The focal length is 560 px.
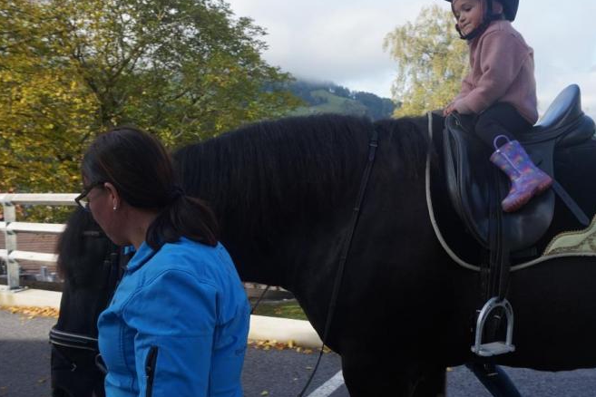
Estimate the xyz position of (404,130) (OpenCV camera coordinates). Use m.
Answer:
(0.43, -0.28, 2.27)

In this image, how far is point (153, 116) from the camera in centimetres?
1826

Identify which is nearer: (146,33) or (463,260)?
(463,260)

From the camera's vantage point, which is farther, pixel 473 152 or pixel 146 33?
pixel 146 33

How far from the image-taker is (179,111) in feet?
61.2

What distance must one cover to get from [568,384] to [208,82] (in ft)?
51.4

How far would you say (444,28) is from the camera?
4409cm

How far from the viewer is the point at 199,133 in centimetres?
1859

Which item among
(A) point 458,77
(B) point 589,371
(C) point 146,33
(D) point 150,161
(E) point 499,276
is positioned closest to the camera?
(D) point 150,161

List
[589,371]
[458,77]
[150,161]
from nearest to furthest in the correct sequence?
1. [150,161]
2. [589,371]
3. [458,77]

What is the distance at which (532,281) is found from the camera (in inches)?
79.9

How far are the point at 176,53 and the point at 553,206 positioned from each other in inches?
764

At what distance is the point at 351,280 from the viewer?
208cm

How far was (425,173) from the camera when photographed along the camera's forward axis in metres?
2.13

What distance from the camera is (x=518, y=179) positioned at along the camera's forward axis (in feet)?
6.54

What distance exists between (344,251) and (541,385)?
102 inches

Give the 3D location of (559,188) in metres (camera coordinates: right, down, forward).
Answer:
(0.97, -0.04, 2.06)

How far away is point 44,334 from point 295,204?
4382 mm

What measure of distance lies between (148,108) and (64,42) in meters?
5.70

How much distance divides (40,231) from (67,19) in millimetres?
7834

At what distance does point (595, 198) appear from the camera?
208cm

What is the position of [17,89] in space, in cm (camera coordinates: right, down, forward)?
(-569, -223, 1142)

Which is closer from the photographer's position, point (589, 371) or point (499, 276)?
point (499, 276)
